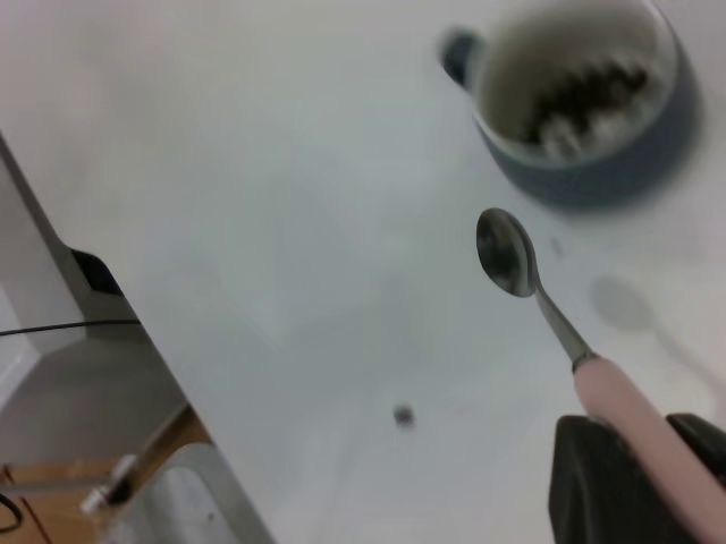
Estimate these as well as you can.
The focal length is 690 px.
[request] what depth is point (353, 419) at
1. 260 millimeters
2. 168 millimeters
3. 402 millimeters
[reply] 3
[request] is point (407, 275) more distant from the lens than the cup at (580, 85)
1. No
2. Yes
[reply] 2
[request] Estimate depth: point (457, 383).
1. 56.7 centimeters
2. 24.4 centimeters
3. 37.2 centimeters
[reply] 3
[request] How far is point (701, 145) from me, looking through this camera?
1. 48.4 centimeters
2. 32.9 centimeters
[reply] 2
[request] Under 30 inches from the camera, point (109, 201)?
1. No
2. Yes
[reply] 2
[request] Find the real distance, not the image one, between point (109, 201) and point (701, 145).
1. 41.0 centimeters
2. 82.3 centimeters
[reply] 1
